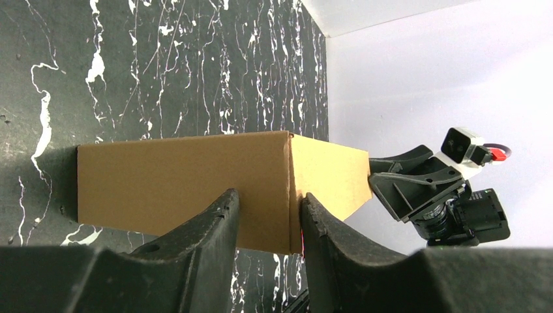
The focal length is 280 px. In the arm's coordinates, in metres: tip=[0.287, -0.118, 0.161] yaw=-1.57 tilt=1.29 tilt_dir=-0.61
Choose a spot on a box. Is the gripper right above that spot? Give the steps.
Box: pixel (152, 180)
Where the gripper would land: (266, 192)
Offset right in the picture ≈ -0.008 m
Offset up in the picture ≈ 0.005 m
Picture right, in the arm's axes = (cos(yaw), sin(yaw)) = (cos(-1.57), sin(-1.57)) = (0.001, -1.000)
Picture up, in the arm's axes = (-sin(yaw), cos(yaw)) = (1.000, 0.001)
Move = offset right * picture right + offset up * picture up = -0.008 * (0.001, -1.000) + 0.005 * (1.000, 0.001) = (0.005, 0.008) m
Target = tip + move = (0.287, -0.118) + (0.005, 0.008) = (0.292, -0.110) m
Distance to move = sqrt(0.005^2 + 0.008^2) = 0.009 m
Lined up (within 0.02 m)? 0.009 < 0.02, so yes
